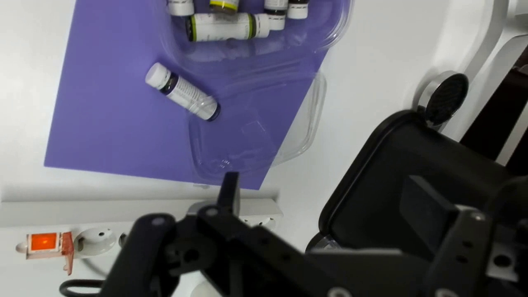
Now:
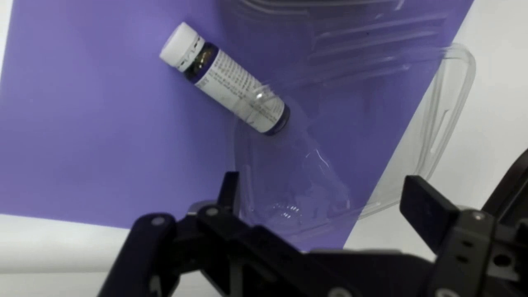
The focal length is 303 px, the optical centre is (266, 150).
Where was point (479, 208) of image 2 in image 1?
[353, 160]
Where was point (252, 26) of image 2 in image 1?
[197, 60]
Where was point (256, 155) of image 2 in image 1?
[203, 131]
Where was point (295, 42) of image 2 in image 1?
[223, 67]
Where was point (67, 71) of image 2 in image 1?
[93, 91]
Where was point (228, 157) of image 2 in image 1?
[185, 133]
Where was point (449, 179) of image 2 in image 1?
[330, 142]
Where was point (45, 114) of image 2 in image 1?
[81, 113]
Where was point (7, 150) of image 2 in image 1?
[60, 134]
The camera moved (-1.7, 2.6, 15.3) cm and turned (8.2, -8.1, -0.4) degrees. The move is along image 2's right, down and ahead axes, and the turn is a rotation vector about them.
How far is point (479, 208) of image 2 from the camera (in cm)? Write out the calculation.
Same point in image 1: (353, 160)
Lens distortion: small
Corrected for the turn = (353, 160) rotated by (-8.2, 8.1, 0.4) degrees = (403, 207)
Parallax in x = 403 − 479 = -76 px
Pixels from centre = 403 − 266 = 137 px
Depth = (focal length × move right − pixels from centre × move ahead) ÷ parallax = (303 × (-1.7) − 137 × 15.3) ÷ (-76) = (-515.1 − 2096.1) ÷ (-76) = -2611.2 ÷ (-76) = 34.4 cm
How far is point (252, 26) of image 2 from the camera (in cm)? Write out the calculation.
Same point in image 1: (197, 60)
Lens distortion: small
Corrected for the turn = (197, 60) rotated by (-8.2, 8.1, 0.4) degrees = (243, 107)
Parallax in y = 107 − 26 = 81 px
Pixels from centre = 107 − 150 = -43 px
Depth = (focal length × move down − pixels from centre × move ahead) ÷ parallax = (303 × 2.6 − (-43) × 15.3) ÷ 81 = (787.8 − (-657.9)) ÷ 81 = 1445.7 ÷ 81 = 17.8 cm
